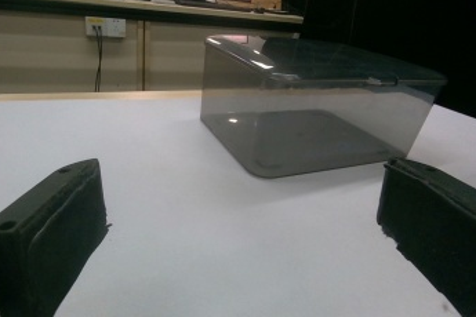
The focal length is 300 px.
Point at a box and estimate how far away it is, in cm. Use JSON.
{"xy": [315, 106], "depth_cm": 26.1}
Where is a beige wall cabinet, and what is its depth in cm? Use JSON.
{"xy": [22, 48], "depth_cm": 124.1}
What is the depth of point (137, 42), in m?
1.425
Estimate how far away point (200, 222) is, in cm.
22.6
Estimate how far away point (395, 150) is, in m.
0.340
